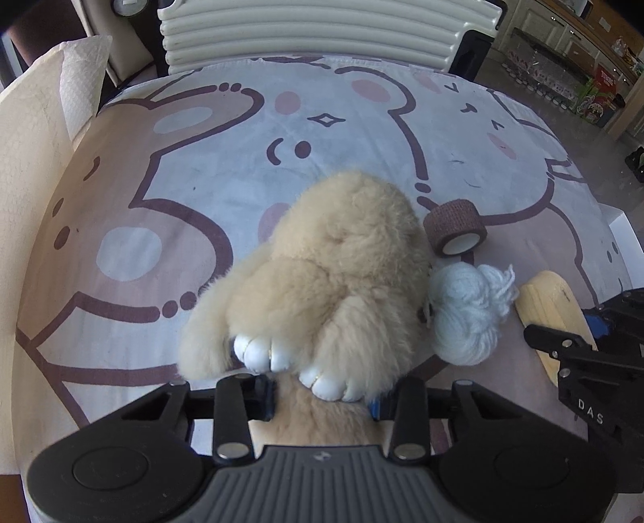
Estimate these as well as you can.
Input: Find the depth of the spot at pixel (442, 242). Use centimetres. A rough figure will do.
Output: ~19 cm
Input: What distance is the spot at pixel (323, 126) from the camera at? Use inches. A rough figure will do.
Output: ~10 in
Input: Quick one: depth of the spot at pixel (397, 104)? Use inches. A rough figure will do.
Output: ~12 in
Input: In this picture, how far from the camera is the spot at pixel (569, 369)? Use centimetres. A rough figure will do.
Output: ~12 cm
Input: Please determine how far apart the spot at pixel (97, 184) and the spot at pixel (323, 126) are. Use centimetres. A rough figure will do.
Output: ~23 cm
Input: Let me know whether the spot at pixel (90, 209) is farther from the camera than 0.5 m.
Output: no
